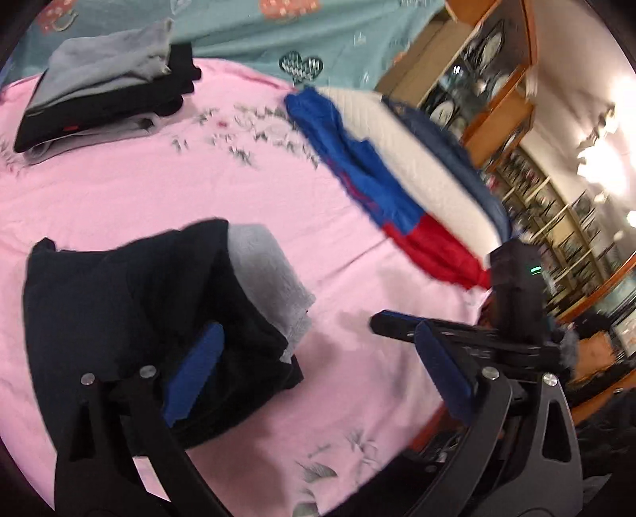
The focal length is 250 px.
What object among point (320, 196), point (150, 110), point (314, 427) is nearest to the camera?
point (314, 427)

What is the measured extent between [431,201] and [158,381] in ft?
1.896

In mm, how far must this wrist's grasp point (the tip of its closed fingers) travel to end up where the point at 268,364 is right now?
59

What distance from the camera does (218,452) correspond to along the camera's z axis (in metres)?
0.122

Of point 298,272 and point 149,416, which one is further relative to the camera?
point 298,272

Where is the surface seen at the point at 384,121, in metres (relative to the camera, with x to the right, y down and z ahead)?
(0.176, -0.346, 0.558)

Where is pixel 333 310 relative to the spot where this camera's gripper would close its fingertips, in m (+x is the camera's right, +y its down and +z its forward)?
(0.017, 0.029, 0.137)

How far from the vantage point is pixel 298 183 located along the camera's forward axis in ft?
1.268

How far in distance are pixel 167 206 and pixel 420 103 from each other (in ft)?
3.349

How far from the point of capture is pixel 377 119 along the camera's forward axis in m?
0.557

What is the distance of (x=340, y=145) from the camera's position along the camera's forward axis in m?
0.536

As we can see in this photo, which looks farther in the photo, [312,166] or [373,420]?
[312,166]

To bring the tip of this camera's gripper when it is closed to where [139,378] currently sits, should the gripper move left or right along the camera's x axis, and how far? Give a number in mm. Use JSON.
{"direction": "left", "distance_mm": 67}

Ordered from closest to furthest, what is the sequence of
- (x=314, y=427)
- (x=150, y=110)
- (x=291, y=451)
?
(x=291, y=451) < (x=314, y=427) < (x=150, y=110)

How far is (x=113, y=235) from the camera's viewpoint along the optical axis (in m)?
0.183

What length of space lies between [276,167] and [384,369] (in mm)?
334

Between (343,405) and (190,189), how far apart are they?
29.5 cm

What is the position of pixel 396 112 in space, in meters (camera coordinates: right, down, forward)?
(0.218, -0.389, 0.571)

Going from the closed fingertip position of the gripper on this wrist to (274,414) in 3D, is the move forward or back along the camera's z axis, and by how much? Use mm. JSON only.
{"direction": "forward", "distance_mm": 33}

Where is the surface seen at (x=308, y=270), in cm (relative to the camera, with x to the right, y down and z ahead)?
(-1.1, 2.1, 28.8)

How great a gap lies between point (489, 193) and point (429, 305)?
45.0 centimetres

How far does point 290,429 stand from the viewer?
0.159 m

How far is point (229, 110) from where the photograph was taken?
0.395 meters

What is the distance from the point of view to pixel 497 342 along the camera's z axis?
0.421 ft

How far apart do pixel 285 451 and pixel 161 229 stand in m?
0.240

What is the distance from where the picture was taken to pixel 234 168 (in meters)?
0.329

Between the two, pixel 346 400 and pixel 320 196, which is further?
pixel 320 196
